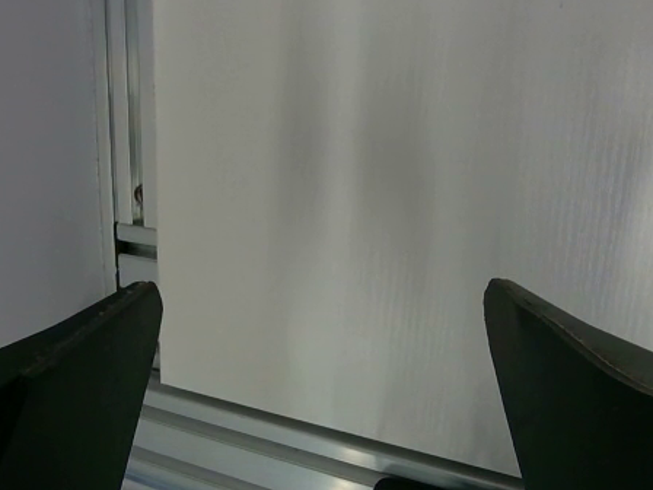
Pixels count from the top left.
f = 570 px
(1) Say the depth of point column 324, row 75. Use mm. A rough figure will do.
Solution: 245
(2) Tell me how far into the scene point column 118, row 2 sits, measured from the camera. Use mm. A rough figure will do.
Solution: 296
(3) How much is the distance from point column 403, row 204 to point column 513, row 420? Use mm. A rough figure will do.
Solution: 130
(4) How far apart are point column 586, row 306 and point column 118, row 2 in real space, point to point? Use mm. A rough figure will do.
Solution: 274
(5) Judge whether point column 513, row 420 lies more than 64 mm away from the camera. Reply YES or NO.
Solution: YES
(6) Depth reading at point column 341, row 280? Use mm. A rough figure will do.
Solution: 267
